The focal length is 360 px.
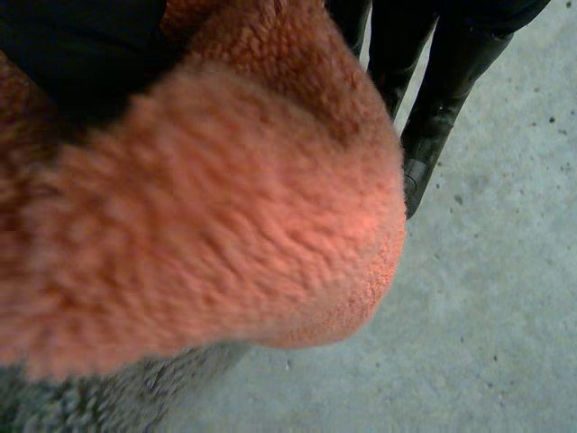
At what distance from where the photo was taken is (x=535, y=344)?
47.1 cm

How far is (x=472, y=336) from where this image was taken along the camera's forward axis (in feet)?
1.590

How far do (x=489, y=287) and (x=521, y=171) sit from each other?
156 millimetres

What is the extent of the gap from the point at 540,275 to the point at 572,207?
0.095 meters

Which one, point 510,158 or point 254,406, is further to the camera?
point 254,406

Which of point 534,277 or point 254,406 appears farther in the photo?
point 254,406

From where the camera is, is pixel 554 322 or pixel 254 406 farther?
pixel 254 406

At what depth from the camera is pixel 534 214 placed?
0.451 m

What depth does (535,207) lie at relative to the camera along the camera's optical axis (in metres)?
0.449

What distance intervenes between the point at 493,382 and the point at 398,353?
132 mm

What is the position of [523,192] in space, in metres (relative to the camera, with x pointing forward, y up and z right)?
(0.450, 0.027, 0.304)

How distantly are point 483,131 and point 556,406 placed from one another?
0.385 metres

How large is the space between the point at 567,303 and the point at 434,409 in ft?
0.759

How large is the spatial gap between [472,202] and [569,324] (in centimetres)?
20.4

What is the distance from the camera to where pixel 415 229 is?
479 millimetres

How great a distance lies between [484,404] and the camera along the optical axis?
49.4 cm

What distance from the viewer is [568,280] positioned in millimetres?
454

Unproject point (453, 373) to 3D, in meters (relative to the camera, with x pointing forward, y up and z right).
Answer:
(0.496, -0.224, 0.237)

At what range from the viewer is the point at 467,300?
0.479m

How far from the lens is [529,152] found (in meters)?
0.442

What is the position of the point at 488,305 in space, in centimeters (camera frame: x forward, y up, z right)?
(47.5, -12.4, 27.4)
